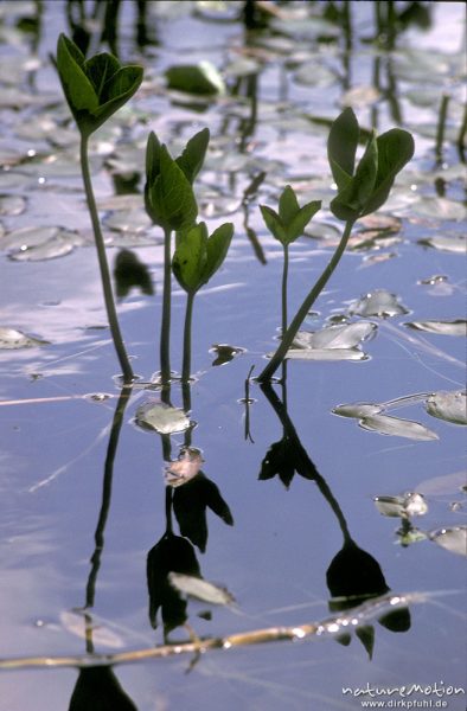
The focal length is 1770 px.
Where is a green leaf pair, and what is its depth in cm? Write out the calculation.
Pixel: (369, 167)
Endpoints: (350, 219), (373, 132)
Apparent size = sqrt((373 - 350)**2 + (219 - 132)**2) = 90 px
Real size ~ 4.7 cm
Depth = focal length * real size / apparent size = 1770 * 4.7 / 90 = 92.4 cm
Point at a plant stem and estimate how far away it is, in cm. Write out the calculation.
Pixel: (104, 266)
Endpoints: (81, 138), (126, 382)
Apparent size = sqrt((126 - 81)**2 + (382 - 138)**2) = 248 px
Real size ~ 13.5 cm
Depth = focal length * real size / apparent size = 1770 * 13.5 / 248 = 96.4 cm
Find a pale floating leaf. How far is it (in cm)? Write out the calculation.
Pixel: (336, 337)
Endpoints: (292, 344), (376, 328)
Apparent size = sqrt((376 - 292)**2 + (344 - 328)**2) = 86 px
Real size ~ 4.9 cm
Depth = focal length * real size / apparent size = 1770 * 4.9 / 86 = 100.8 cm
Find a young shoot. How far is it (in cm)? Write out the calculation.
Pixel: (89, 115)
Endpoints: (70, 39), (127, 383)
Apparent size = sqrt((127 - 70)**2 + (383 - 39)**2) = 349 px
Real size ~ 17.7 cm
Depth = focal length * real size / apparent size = 1770 * 17.7 / 349 = 89.8 cm
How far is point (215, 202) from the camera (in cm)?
125.0
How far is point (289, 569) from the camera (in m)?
0.810
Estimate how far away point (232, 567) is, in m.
0.812
